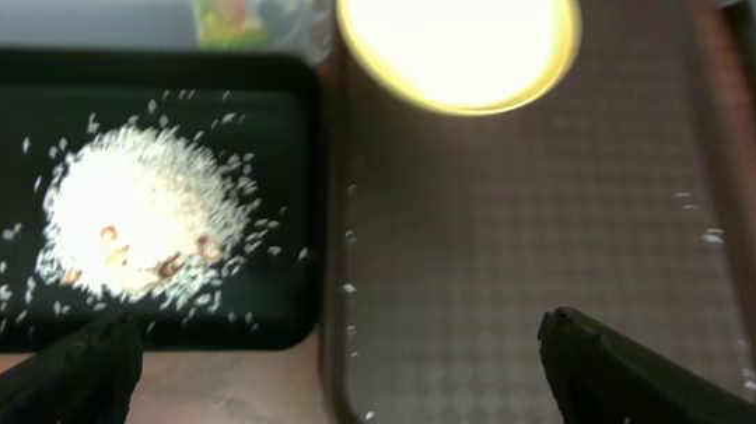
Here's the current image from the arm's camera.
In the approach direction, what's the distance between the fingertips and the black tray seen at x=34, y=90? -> 9.6 in
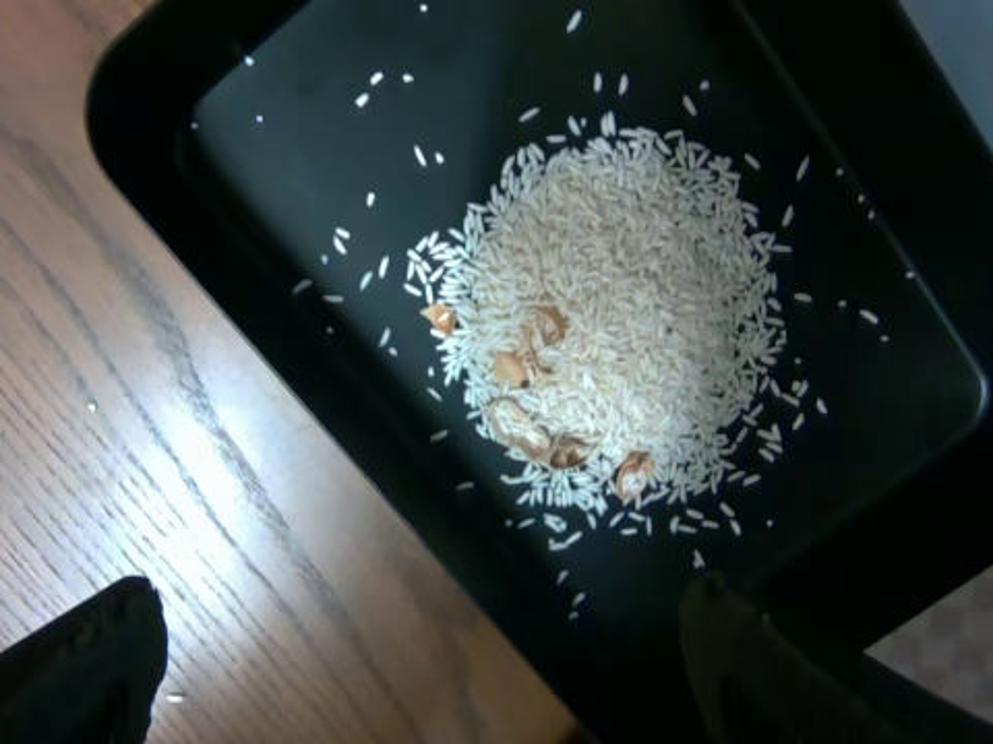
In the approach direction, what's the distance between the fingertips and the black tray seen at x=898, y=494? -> 4.8 in
